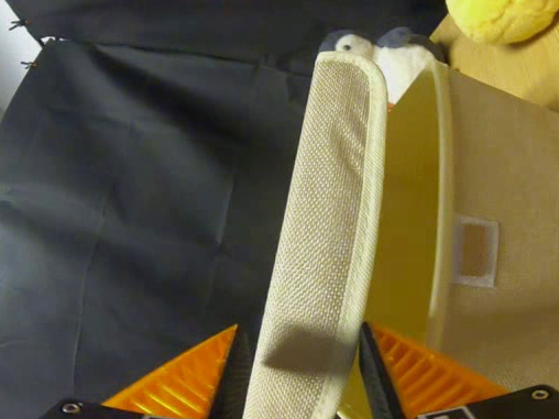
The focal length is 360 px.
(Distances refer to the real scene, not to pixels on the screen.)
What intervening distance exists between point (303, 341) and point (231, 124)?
3.127ft

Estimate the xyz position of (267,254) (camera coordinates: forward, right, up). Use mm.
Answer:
(947, -31, -137)

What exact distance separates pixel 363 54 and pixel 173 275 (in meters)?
0.77

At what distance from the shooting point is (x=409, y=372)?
0.10 metres

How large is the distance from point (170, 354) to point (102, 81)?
1.00 m

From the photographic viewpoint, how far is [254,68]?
1.04 meters

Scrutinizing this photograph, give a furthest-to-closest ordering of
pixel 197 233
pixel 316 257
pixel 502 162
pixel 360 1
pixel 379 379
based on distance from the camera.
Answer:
pixel 197 233 → pixel 360 1 → pixel 502 162 → pixel 316 257 → pixel 379 379

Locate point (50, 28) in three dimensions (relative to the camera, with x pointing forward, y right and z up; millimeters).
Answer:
(995, -891, 759)

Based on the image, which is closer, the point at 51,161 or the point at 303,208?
the point at 303,208

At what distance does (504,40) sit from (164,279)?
3.101ft

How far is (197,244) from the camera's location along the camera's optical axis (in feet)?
3.11

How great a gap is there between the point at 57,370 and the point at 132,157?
0.81 metres

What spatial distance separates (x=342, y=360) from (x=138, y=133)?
104.0cm

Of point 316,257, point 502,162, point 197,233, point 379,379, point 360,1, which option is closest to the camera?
point 379,379

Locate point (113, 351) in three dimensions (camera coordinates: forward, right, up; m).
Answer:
(0.881, -0.472, -0.473)

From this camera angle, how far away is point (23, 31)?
1.06 metres

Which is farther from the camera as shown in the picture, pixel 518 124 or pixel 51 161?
pixel 51 161

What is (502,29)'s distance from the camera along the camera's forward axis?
0.28m

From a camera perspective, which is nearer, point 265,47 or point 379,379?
point 379,379

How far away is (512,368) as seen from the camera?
0.15 m

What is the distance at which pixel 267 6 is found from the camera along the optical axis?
0.75m

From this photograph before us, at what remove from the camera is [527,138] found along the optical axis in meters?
0.19

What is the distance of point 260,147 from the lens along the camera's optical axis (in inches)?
39.39
